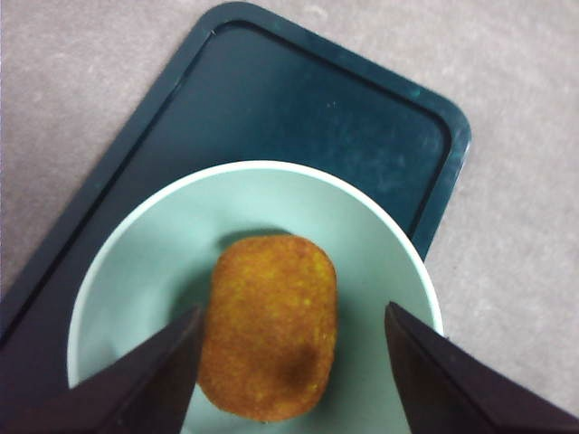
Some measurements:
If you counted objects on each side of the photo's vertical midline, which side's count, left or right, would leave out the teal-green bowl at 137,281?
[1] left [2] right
2

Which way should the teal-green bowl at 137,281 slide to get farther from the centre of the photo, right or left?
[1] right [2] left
2

